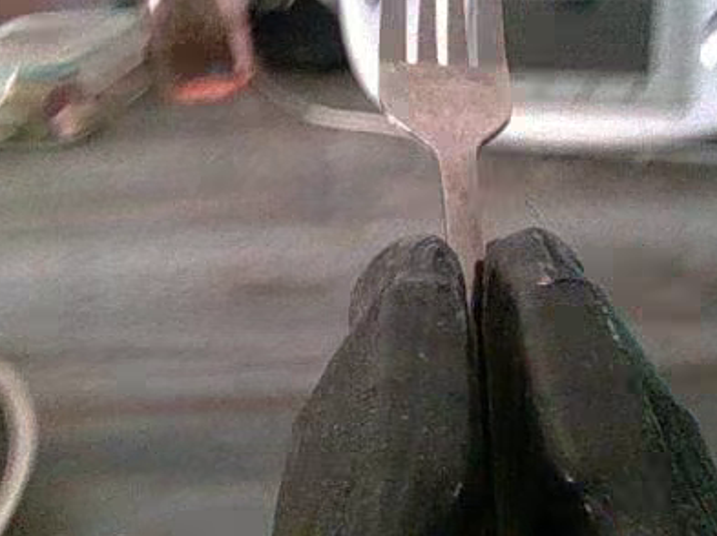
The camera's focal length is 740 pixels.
**Question:** For the point at column 15, row 323 and the silver metal fork at column 442, row 64, which is farther from the camera?
1. the silver metal fork at column 442, row 64
2. the point at column 15, row 323
**Answer:** 2

**Question:** From this vantage point, how far off is the point at column 714, row 35?
1. 59.5 inches
2. 29.5 inches
3. 14.6 inches
4. 120.0 inches
**Answer:** 3

**Question:** If you measured from the camera, would the point at column 134, row 283 or the point at column 239, row 403 be closer?
1. the point at column 134, row 283
2. the point at column 239, row 403
**Answer:** 2

**Question:** between the point at column 247, row 134 and the point at column 59, row 263 which is further from camera
1. the point at column 247, row 134
2. the point at column 59, row 263
**Answer:** 1

**Question:** Range to the point at column 221, row 194?
1. 7.5 inches
2. 11.0 inches
3. 16.3 inches
4. 24.0 inches
**Answer:** 3

**Question:** What's the as-the-crow-flies distance from the point at column 59, row 263 to the silver metal fork at column 442, row 64?
1. 11.2 inches
2. 16.3 inches
**Answer:** 1

